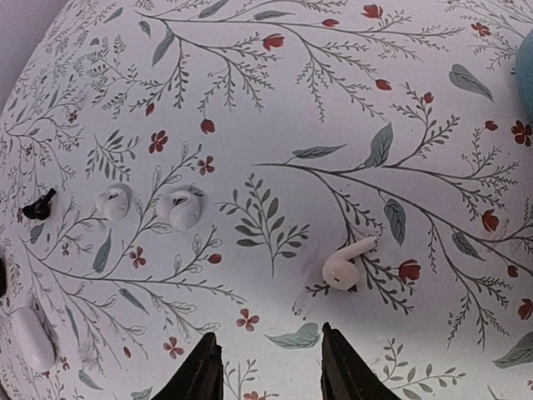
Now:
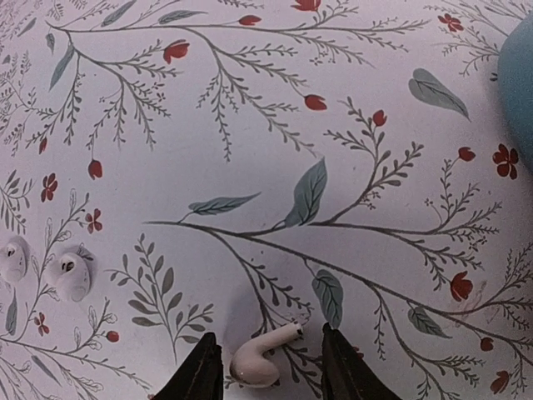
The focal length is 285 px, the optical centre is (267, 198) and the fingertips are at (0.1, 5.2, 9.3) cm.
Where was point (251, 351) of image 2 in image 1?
[339, 257]
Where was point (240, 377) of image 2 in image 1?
[328, 280]
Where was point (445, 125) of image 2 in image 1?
[475, 104]
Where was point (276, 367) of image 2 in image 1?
[358, 271]
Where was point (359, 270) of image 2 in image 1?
[416, 200]
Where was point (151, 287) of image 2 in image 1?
[258, 213]
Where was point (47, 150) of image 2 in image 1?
[154, 113]
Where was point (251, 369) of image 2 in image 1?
[339, 270]
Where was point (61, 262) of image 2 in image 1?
[172, 197]
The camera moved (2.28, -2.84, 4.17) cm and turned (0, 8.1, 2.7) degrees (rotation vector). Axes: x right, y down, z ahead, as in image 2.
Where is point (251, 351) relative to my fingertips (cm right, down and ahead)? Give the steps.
Same point in image 1: (339, 257)
Lens distortion: too large to triangulate
Estimated depth: about 9.3 cm
Right of the camera: about -0.6 cm
Down from the camera: about 5.6 cm
Offset = (right, down, depth) - fingertips = (-0.6, 5.6, 9.3) - (0.1, 5.2, 9.3) = (-0.7, 0.4, 0.0) cm
Between the fingers? yes
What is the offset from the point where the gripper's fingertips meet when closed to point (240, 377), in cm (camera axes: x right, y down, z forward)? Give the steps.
Same point in image 1: (328, 280)
Lens distortion: too large to triangulate
Estimated depth: about 9.1 cm
Right of the camera: about -1.0 cm
Down from the camera: about 6.6 cm
Offset = (right, down, depth) - fingertips = (-1.0, 6.6, 9.1) - (0.1, 5.2, 9.3) = (-1.1, 1.4, -0.2) cm
Between the fingers? maybe
